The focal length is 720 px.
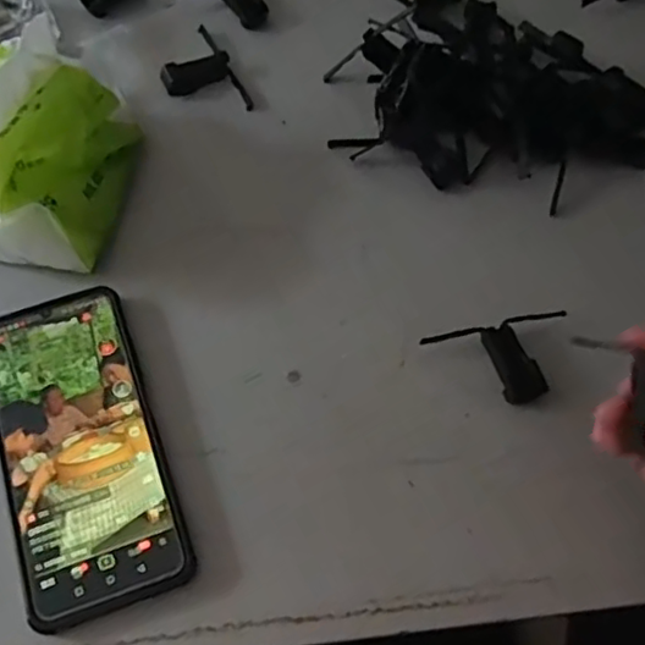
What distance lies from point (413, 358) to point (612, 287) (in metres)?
0.14

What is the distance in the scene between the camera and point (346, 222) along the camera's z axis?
45.1cm

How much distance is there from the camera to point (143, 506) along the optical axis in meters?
0.36

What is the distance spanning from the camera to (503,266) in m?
0.45

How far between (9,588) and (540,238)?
1.176 ft

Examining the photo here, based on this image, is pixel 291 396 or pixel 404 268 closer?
pixel 291 396

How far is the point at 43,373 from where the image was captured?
384 mm

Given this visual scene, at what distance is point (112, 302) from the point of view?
0.40 m

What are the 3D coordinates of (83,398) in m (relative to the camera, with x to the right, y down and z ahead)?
(-0.127, 0.041, 0.378)

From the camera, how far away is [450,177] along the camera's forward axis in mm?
467

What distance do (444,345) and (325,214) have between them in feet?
0.37

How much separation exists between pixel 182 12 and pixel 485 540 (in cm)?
42.0

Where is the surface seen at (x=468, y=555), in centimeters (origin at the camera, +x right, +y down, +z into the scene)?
(7.2, 11.6, 36.7)

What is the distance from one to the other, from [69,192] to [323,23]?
0.24 meters

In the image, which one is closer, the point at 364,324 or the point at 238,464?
the point at 238,464

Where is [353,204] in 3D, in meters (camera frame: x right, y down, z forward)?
(0.020, -0.075, 0.457)

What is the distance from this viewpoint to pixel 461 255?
448mm

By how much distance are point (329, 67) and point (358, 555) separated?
33.2cm

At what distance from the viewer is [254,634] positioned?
0.34 m

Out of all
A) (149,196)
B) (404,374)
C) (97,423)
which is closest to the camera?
(97,423)

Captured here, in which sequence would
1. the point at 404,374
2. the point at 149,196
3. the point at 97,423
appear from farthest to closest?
1. the point at 149,196
2. the point at 404,374
3. the point at 97,423

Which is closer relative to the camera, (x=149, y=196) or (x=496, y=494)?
(x=496, y=494)

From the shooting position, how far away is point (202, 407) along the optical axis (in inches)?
15.54
